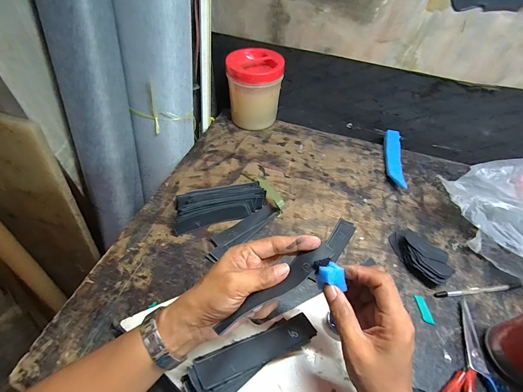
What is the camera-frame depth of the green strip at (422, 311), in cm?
38.8
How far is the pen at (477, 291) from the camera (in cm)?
41.3
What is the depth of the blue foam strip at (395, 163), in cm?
58.2
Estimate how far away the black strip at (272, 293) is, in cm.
26.4
